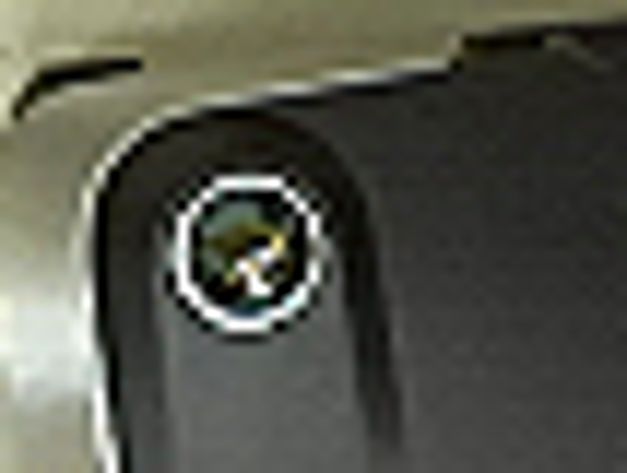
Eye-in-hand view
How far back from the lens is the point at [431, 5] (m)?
0.706 m.
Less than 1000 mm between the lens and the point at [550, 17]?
Yep.
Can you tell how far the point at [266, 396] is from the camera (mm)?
394 mm.
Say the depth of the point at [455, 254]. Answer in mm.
415 mm.
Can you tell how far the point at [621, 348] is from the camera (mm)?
429 mm.
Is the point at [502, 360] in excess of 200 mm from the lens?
Yep.
